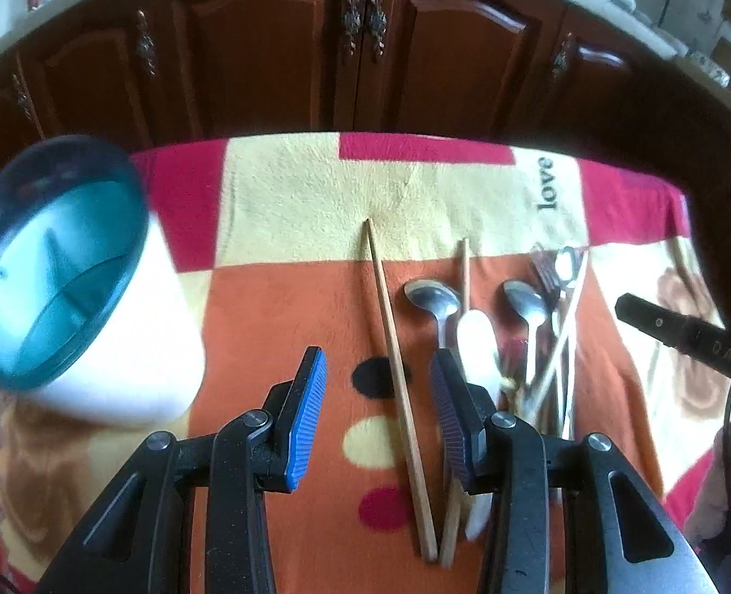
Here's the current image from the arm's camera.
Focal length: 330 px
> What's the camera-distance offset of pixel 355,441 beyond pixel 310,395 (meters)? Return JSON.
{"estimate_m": 0.085}
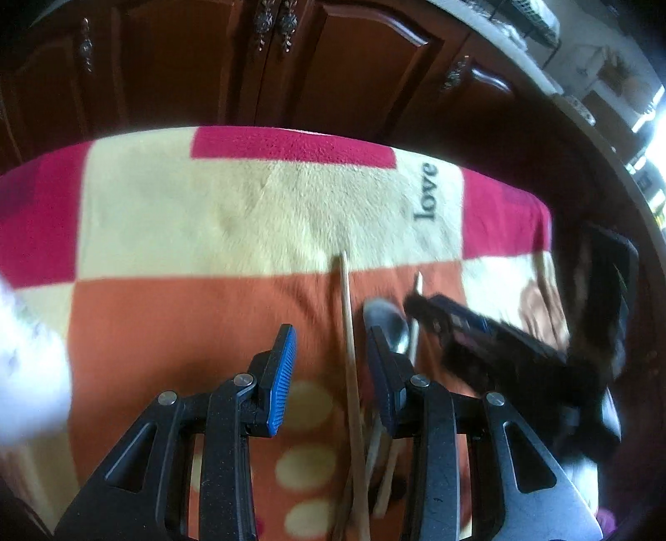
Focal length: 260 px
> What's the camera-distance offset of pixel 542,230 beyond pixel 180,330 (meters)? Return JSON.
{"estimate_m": 0.145}
